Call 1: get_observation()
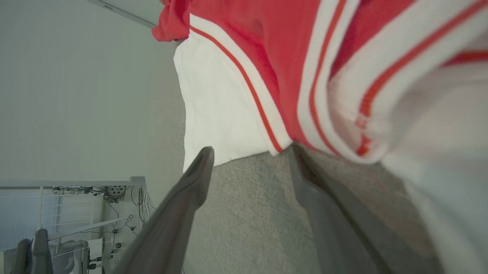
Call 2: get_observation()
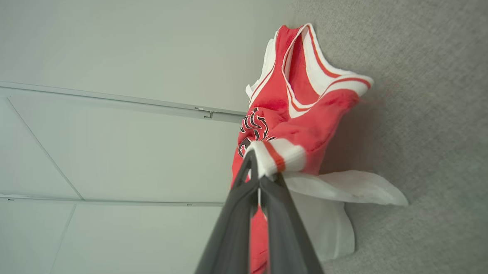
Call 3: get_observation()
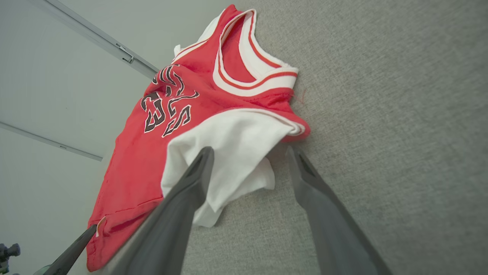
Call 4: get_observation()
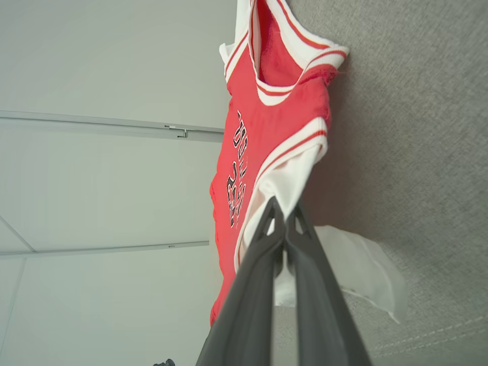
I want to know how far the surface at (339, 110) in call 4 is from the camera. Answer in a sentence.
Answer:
Along the camera's viewing axis, the surface at (339, 110) in call 4 is 15.6 cm out.
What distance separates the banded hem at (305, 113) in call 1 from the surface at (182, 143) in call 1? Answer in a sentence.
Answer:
The banded hem at (305, 113) in call 1 and the surface at (182, 143) in call 1 sit about 17.3 cm from each other.
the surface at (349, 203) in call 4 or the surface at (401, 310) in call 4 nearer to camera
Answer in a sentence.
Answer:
The nearer to the camera, of the surface at (349, 203) in call 4 and the surface at (401, 310) in call 4, is the surface at (401, 310) in call 4.
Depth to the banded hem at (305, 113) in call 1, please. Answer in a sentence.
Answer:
The estimated depth of the banded hem at (305, 113) in call 1 from the camera is 7.3 cm.
